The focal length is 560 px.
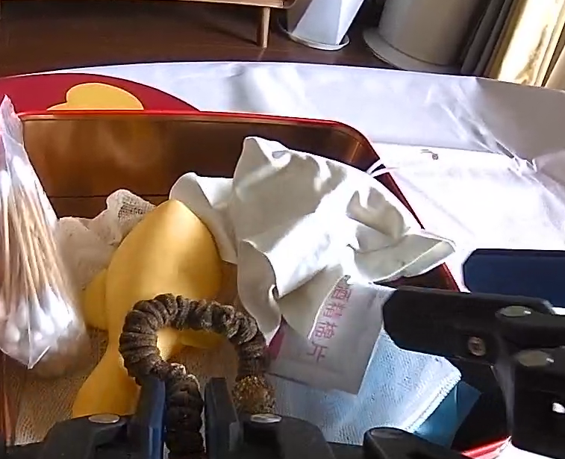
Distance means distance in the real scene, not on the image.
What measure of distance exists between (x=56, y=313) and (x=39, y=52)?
1.33 meters

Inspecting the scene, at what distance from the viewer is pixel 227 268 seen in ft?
0.68

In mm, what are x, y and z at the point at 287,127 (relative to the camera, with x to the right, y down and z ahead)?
(3, -50, 273)

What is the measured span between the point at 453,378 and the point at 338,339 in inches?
1.65

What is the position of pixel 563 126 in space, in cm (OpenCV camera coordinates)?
(26.8, -9.7, 47.5)

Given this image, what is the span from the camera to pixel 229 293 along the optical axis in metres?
0.20

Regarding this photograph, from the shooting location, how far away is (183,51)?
4.749 feet

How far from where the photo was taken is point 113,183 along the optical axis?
0.27 meters

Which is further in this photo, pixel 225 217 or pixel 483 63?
pixel 483 63

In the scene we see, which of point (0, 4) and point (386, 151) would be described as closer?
point (386, 151)

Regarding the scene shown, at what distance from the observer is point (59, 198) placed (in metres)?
0.26

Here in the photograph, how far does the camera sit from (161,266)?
0.626 feet

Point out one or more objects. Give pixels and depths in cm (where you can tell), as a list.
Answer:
- sachet [328,336]: 18.2 cm
- brown hair scrunchie [192,320]: 16.5 cm
- cream cloth pouch [310,224]: 20.3 cm
- red tin [265,125]

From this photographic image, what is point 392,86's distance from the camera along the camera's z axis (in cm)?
47.8

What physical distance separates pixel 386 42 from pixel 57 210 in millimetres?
1701

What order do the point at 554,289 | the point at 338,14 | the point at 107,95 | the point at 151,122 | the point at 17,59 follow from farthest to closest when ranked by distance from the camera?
the point at 338,14 > the point at 17,59 > the point at 107,95 > the point at 151,122 > the point at 554,289

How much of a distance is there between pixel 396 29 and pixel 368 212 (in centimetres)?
167.5

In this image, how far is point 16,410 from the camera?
171 mm
